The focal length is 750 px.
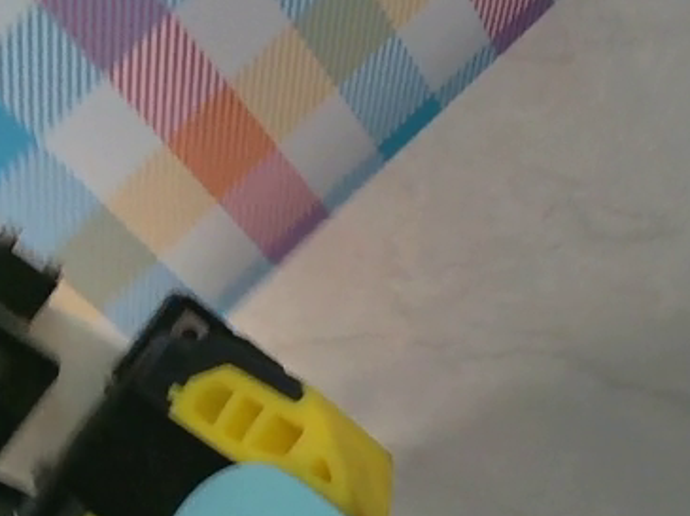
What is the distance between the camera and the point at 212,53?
0.739 m

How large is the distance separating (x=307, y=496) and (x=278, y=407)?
0.103 feet

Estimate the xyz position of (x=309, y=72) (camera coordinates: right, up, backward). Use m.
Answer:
(-0.039, 0.192, -0.795)

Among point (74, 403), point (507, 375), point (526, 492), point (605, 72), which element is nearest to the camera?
point (74, 403)

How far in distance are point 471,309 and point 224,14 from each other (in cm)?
37.4

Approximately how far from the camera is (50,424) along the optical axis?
20.8 centimetres

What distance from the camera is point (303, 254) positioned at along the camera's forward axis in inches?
30.59

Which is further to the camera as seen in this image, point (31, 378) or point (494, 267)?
point (494, 267)

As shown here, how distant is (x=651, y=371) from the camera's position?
0.484 metres

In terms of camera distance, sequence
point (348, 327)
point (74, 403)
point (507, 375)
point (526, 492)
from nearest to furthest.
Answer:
point (74, 403)
point (526, 492)
point (507, 375)
point (348, 327)

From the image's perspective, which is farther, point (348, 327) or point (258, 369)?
point (348, 327)

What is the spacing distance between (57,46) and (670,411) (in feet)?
1.880

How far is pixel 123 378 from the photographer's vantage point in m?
0.207

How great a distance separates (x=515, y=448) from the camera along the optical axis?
0.494 metres

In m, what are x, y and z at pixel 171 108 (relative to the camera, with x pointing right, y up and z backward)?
(-0.173, 0.148, -0.736)

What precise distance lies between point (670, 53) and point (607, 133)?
0.095 m

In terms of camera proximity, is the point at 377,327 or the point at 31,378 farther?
the point at 377,327

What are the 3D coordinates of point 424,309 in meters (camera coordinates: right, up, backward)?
(0.064, -0.043, -0.628)

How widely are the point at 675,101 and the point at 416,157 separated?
23.7 cm

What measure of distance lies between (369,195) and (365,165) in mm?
95

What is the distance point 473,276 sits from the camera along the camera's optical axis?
62.3 cm

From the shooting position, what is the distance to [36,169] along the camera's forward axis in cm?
69.3

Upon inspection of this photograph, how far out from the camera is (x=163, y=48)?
71.4 cm
